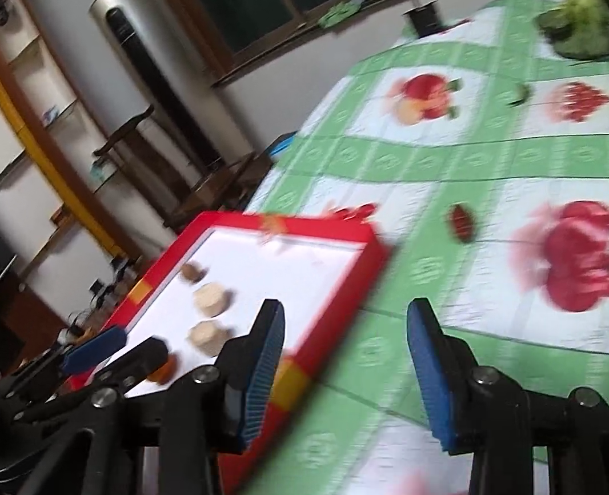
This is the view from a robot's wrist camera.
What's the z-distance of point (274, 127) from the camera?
78.9 in
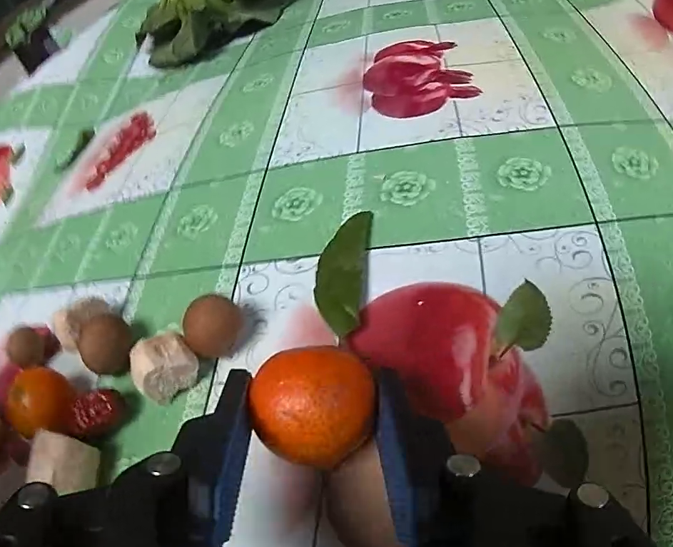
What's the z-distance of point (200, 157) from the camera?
9.3 in
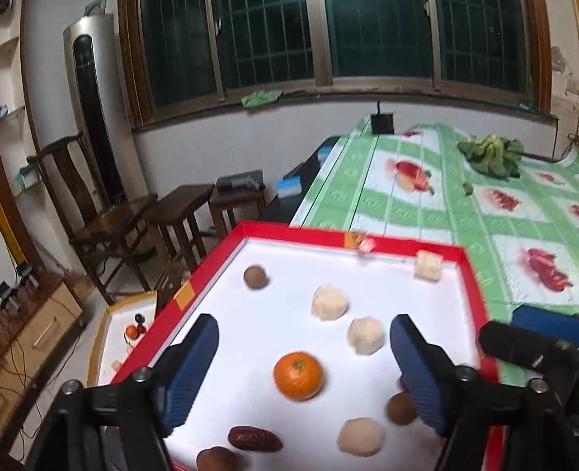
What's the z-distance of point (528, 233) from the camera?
11.7 in
